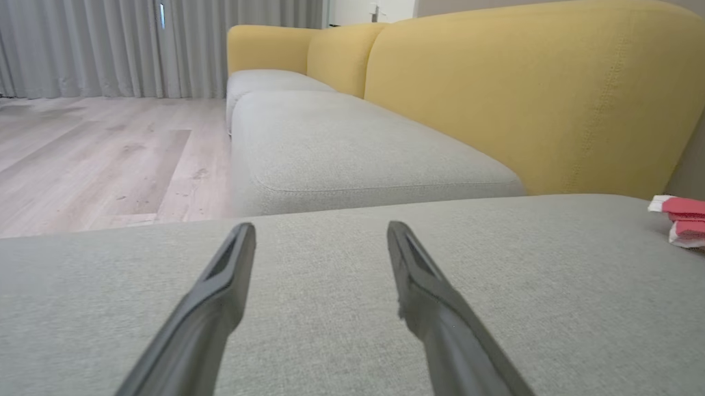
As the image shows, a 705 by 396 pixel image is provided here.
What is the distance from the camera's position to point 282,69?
254.2 cm

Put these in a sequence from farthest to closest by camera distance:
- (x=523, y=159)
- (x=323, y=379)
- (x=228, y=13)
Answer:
(x=228, y=13) → (x=523, y=159) → (x=323, y=379)

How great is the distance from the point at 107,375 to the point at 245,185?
1.486 feet

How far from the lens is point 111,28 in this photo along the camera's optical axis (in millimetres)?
2735

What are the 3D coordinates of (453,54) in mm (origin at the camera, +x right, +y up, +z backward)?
(285, 407, -985)

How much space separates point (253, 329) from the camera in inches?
7.83

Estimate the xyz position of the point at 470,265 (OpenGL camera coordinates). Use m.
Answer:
(0.098, -0.057, -0.291)

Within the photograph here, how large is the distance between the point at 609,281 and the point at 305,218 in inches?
10.95

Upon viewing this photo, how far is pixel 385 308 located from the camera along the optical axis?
22.8 cm

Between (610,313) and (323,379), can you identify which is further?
(610,313)

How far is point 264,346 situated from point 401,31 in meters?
1.363

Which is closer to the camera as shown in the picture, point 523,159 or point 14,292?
point 14,292

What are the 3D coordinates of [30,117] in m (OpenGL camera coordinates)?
(-2.234, 0.566, -2.064)

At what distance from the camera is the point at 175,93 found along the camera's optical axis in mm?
3121

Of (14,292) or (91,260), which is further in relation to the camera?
(91,260)

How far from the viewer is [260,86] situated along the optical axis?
5.140 feet

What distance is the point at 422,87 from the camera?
1.137 m

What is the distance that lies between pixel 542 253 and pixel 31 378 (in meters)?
0.384

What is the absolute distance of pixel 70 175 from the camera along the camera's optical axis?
1.281m

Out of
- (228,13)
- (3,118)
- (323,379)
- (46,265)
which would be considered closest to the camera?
(323,379)

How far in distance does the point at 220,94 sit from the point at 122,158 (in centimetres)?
192.9

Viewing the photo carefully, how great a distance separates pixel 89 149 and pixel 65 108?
50.52 inches

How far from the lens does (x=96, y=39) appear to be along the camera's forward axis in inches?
107.53
